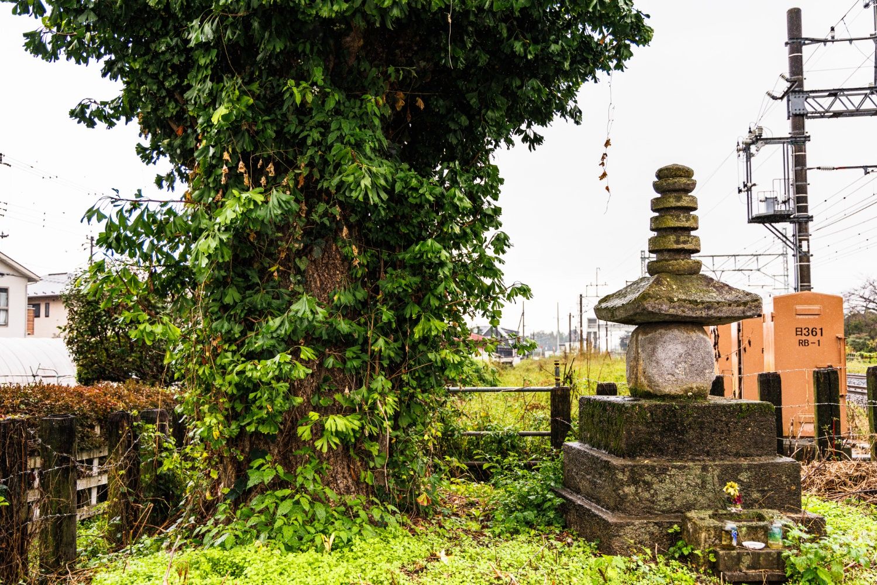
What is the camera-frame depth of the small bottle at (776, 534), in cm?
429.7
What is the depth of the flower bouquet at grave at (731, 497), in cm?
468.0
